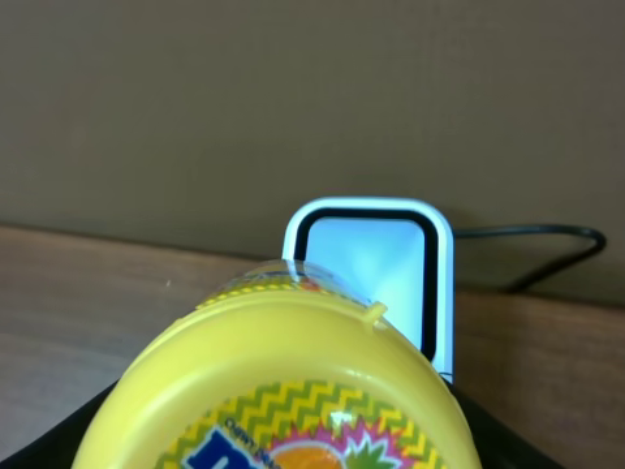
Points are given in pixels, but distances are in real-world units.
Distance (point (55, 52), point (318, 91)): 6 inches.
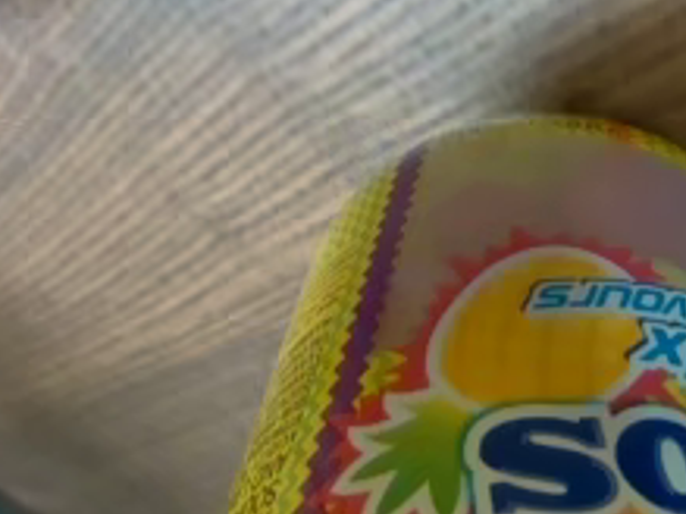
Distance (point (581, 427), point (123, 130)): 5 inches.
